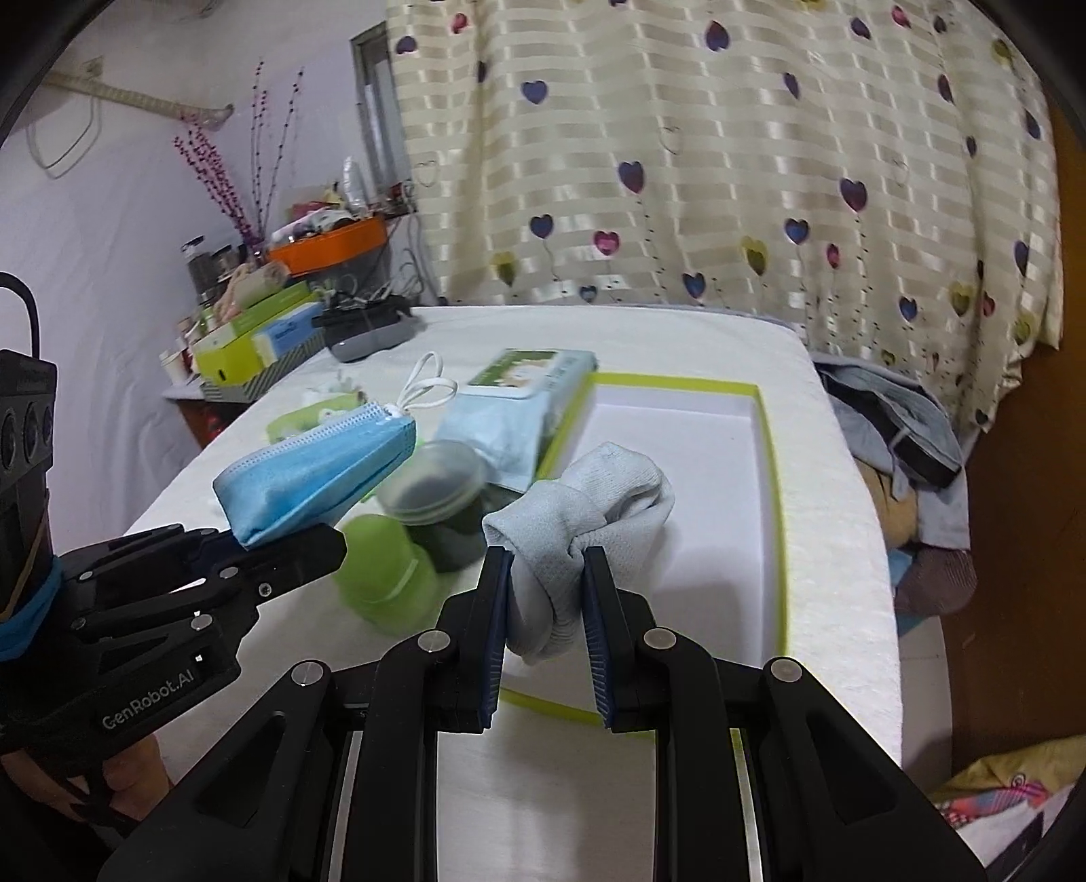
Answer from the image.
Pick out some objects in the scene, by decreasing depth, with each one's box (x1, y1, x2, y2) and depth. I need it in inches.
orange tray: [269, 216, 387, 276]; 29.7 in
yellow-green box: [193, 304, 297, 386]; 23.8 in
wet wipes pack: [436, 349, 597, 493]; 11.4 in
clear plastic container: [376, 440, 487, 573]; 9.4 in
white box with green rim: [502, 372, 787, 719]; 8.9 in

